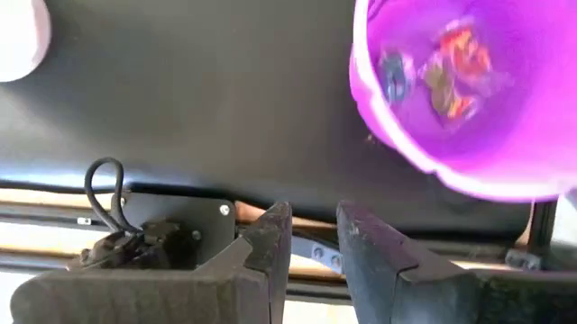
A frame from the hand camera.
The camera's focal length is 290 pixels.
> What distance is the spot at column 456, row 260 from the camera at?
The camera is 283 mm from the spot at column 456, row 260.
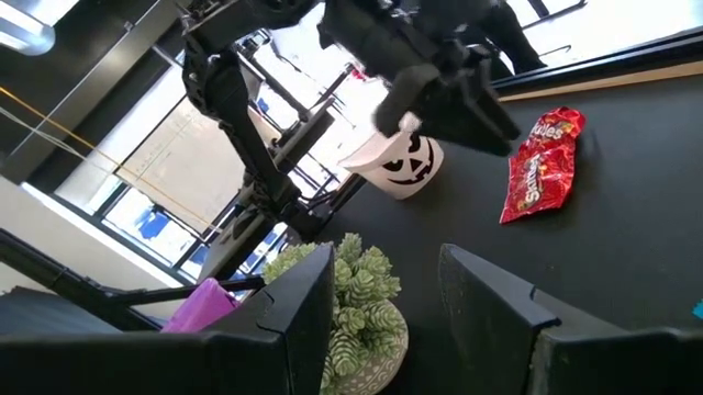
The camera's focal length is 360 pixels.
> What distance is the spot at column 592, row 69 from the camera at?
The camera is 387 mm from the spot at column 592, row 69.
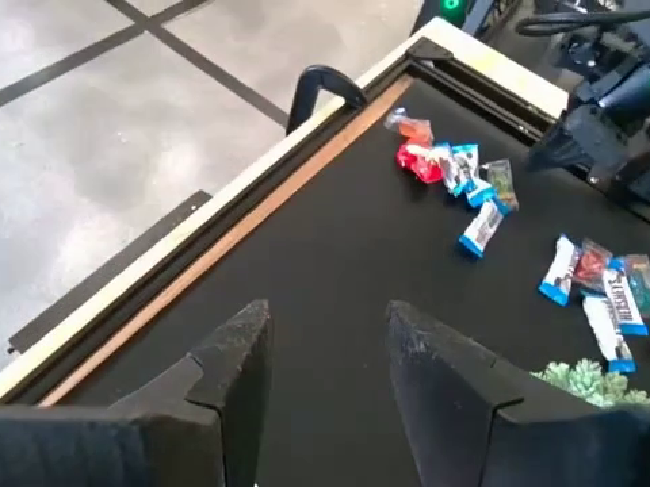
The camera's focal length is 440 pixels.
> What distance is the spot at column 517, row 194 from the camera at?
The camera is 606 mm from the spot at column 517, row 194.
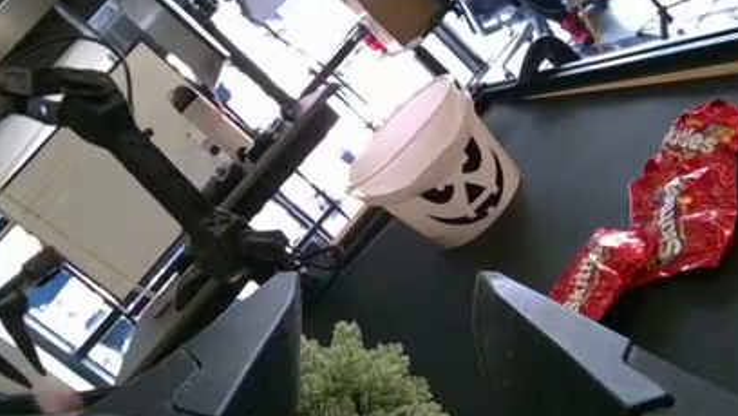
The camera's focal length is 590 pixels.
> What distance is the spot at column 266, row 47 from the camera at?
The camera is 3469 mm from the spot at column 266, row 47.
